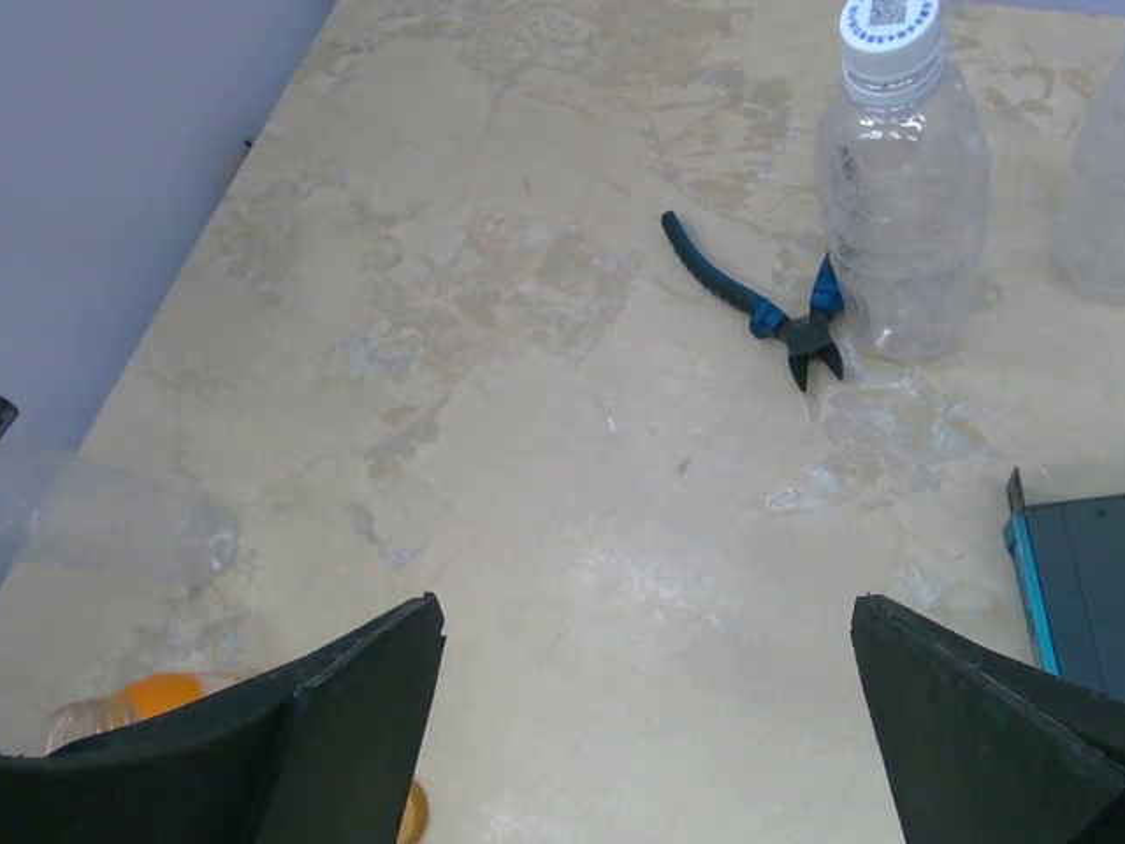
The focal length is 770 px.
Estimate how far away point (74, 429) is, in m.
0.615
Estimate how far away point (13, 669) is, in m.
0.556
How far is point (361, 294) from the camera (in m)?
0.552
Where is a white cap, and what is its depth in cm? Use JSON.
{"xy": [900, 60], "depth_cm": 22.6}
